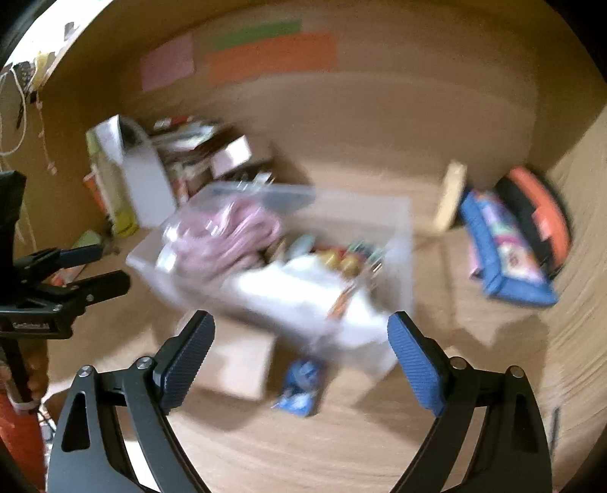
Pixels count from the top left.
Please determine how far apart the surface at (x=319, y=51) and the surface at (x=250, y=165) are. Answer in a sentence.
Between the surface at (x=319, y=51) and the surface at (x=250, y=165), the distance is 20.1cm.
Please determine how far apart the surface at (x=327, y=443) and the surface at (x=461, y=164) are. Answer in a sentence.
Between the surface at (x=327, y=443) and the surface at (x=461, y=164), the distance is 34.7cm.
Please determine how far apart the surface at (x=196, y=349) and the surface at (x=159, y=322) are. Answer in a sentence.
Between the surface at (x=196, y=349) and the surface at (x=159, y=322), the distance is 18.0cm.
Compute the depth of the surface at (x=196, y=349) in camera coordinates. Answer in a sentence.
Along the camera's viewing axis, the surface at (x=196, y=349) is 8.3cm out.
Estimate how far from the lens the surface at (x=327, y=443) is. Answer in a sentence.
The surface at (x=327, y=443) has a depth from the camera of 12.8cm.
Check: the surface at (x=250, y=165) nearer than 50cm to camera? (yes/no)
Yes
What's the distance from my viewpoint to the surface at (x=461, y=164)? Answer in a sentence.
The camera is separated from the surface at (x=461, y=164) by 24.6cm.
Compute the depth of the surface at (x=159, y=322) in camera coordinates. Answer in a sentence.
From the look of it, the surface at (x=159, y=322) is 21.8cm from the camera.
